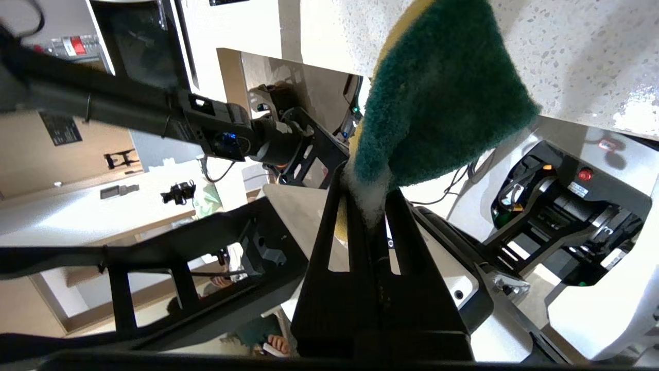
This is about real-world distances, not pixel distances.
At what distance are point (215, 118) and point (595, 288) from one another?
0.985 m

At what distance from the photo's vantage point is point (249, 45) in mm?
752

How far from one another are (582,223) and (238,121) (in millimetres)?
872

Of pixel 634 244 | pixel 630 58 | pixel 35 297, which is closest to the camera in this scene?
pixel 630 58

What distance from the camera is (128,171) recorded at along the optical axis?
10.444 feet

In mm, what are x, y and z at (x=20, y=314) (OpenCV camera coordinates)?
(-2579, 1082, 2717)

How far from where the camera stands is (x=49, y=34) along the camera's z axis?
3.912 feet

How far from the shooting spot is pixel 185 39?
127.9cm

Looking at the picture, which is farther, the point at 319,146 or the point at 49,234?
the point at 49,234

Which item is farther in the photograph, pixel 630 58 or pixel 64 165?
pixel 64 165

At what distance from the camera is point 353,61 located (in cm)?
44.1

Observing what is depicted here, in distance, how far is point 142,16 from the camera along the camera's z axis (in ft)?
3.817

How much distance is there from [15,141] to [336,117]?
8.645 ft

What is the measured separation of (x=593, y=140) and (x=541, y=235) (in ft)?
0.883

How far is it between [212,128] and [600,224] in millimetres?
941

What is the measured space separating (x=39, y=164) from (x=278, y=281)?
3521mm

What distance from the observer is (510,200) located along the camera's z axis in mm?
984

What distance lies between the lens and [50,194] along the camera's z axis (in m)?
2.879

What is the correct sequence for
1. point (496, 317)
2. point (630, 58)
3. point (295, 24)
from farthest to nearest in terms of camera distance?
point (295, 24) > point (496, 317) > point (630, 58)

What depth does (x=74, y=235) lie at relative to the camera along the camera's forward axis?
2865 mm

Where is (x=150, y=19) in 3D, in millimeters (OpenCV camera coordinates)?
(-649, -592, 1180)

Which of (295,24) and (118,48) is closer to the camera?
(295,24)

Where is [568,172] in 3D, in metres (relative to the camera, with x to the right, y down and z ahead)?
(0.591, -0.030, 0.819)
